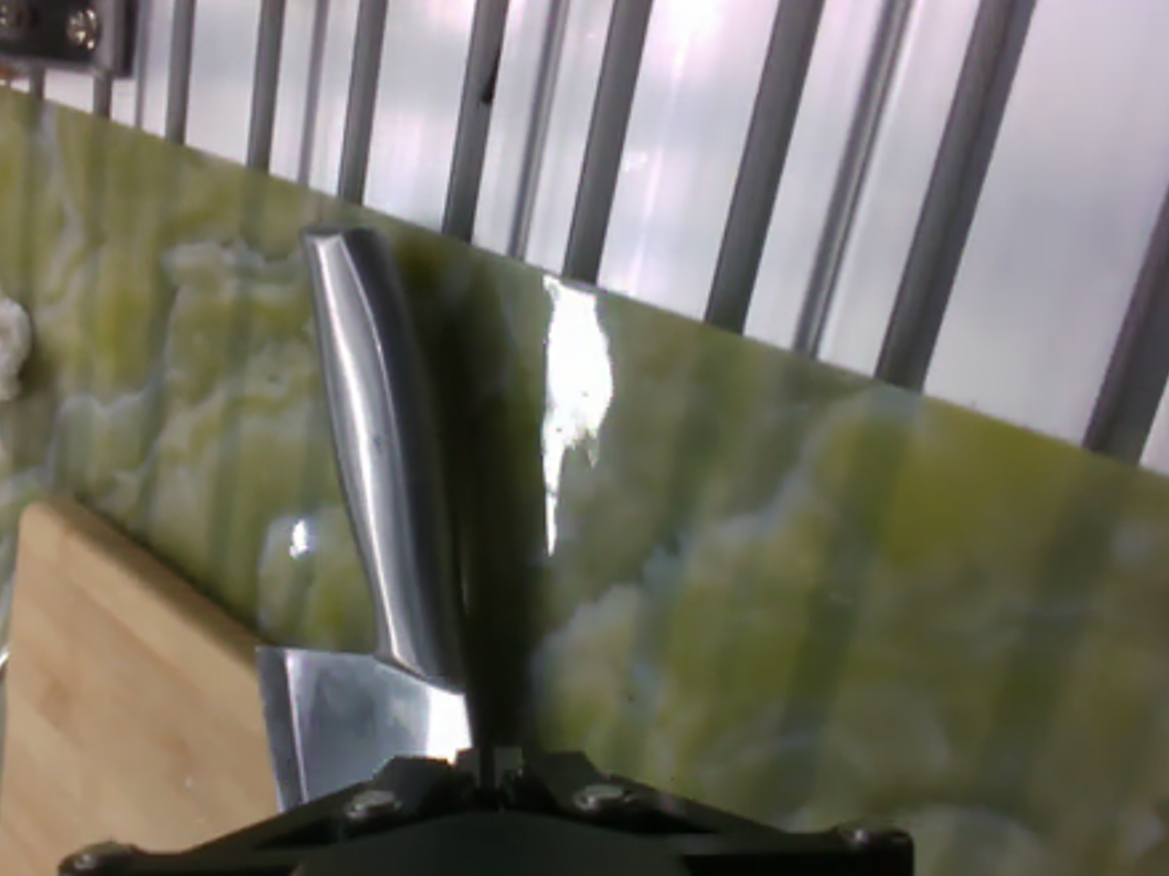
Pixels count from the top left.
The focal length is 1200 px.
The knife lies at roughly 32 centimeters from the camera.
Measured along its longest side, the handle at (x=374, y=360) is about 11 centimeters.
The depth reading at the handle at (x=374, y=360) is 29 centimeters.
